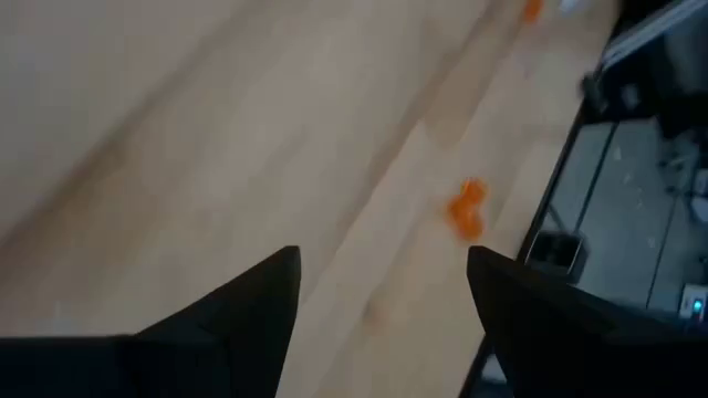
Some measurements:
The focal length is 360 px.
Work out how far pixel (340, 237) is from the camera's viewpoint. The camera is 24.2 centimeters from pixel (340, 237).
Compute the norm of the vector from pixel (330, 374) to pixel (340, 237). My estimate is 9.3 centimeters.
Is pixel (530, 274) nearer the camera than pixel (330, 374), or is it the reverse? The closer one is pixel (530, 274).
